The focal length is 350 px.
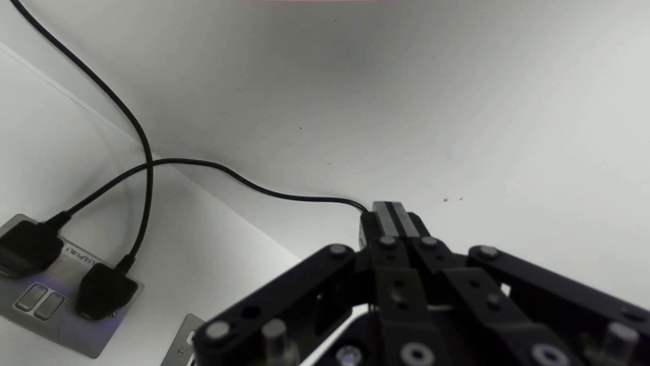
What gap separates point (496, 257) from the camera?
4.59 inches

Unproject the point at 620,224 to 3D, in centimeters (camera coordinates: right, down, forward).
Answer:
(36.8, 5.2, 42.6)

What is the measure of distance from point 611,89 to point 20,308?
1.932 feet

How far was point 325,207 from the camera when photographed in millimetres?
492

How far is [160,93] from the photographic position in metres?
0.424

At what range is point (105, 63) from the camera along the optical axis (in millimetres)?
413

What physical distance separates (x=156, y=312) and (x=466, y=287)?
39.2 centimetres

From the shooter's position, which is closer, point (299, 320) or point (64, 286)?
point (299, 320)

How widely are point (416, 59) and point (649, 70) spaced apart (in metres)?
0.207

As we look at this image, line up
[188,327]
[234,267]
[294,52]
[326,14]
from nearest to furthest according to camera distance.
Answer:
[326,14] < [294,52] < [188,327] < [234,267]

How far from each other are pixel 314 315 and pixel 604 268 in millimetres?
541

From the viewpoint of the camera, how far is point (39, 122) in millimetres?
410

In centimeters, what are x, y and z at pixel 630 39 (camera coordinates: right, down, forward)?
(27.3, -12.5, 30.6)

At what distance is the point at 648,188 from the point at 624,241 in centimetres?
8.6

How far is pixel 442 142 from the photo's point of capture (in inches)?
15.71

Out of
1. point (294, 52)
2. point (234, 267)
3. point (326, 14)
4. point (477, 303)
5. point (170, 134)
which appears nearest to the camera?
point (477, 303)

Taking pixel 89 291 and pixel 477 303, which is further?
pixel 89 291

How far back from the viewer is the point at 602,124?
35.5 cm

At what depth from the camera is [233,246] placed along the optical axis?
1.654 feet

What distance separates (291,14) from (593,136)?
0.337 m

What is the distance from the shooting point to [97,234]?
0.392m

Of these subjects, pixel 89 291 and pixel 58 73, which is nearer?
pixel 89 291

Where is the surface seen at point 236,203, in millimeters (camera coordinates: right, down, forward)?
(-124, 31, 519)
